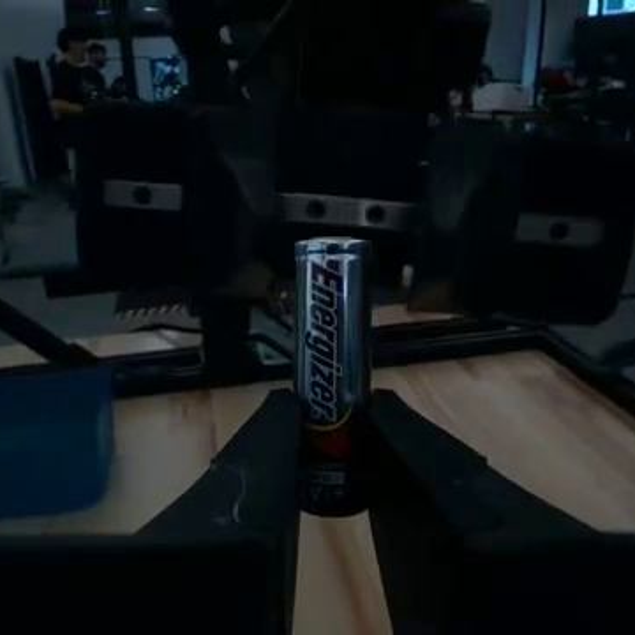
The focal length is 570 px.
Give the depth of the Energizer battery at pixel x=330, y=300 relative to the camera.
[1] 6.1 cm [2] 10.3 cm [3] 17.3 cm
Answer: [2] 10.3 cm
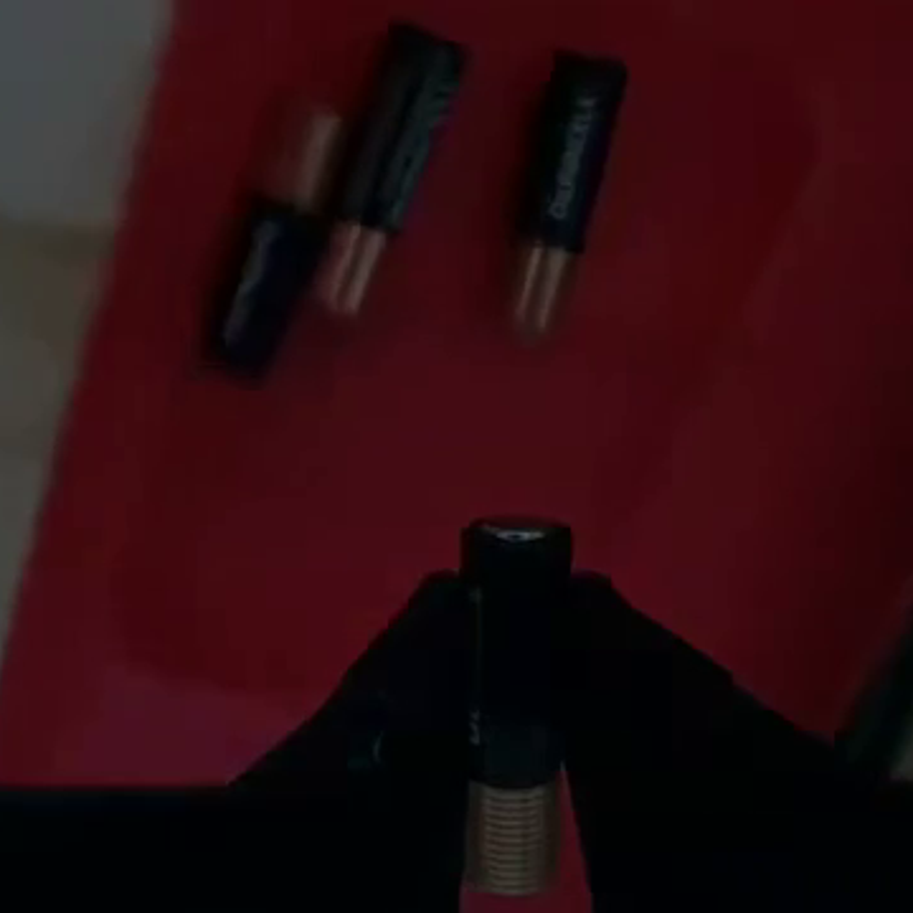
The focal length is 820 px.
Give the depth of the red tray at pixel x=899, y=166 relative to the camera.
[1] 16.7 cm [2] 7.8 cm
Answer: [1] 16.7 cm
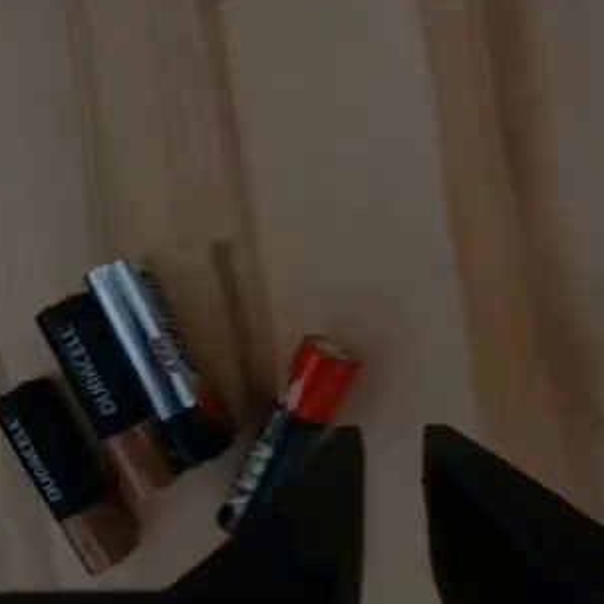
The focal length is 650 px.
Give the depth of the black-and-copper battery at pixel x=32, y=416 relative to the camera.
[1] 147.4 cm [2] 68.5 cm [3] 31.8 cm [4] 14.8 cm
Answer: [4] 14.8 cm
